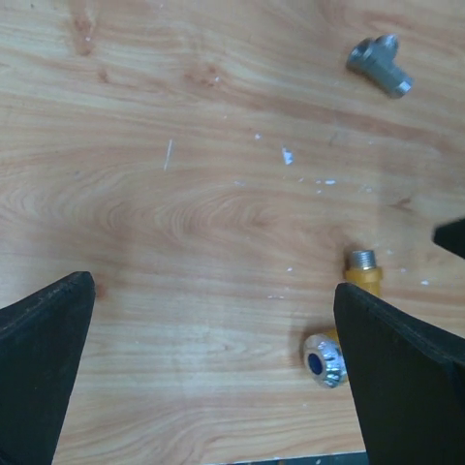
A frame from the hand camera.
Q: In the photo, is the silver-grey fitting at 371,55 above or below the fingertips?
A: Above.
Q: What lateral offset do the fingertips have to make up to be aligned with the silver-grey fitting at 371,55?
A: Right by 0.121 meters.
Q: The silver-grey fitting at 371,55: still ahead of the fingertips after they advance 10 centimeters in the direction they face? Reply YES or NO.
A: YES.
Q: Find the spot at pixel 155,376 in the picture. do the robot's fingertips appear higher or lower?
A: Higher.
